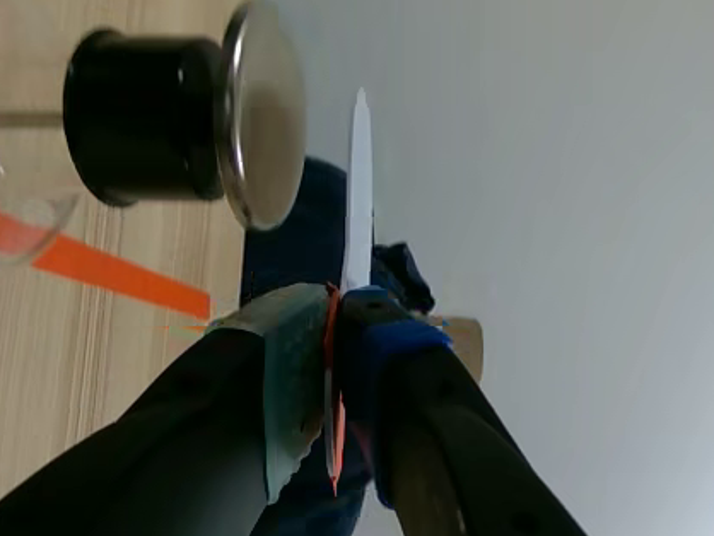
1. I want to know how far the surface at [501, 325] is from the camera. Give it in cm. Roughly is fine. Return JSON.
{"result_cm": 111}
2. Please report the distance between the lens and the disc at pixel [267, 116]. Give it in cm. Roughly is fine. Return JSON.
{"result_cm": 15}
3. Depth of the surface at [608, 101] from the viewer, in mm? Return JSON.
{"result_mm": 881}
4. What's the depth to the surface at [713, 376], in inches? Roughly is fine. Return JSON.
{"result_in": 43}
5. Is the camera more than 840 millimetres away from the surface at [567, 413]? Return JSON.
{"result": true}
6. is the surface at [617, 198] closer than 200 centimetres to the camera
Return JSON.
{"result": true}
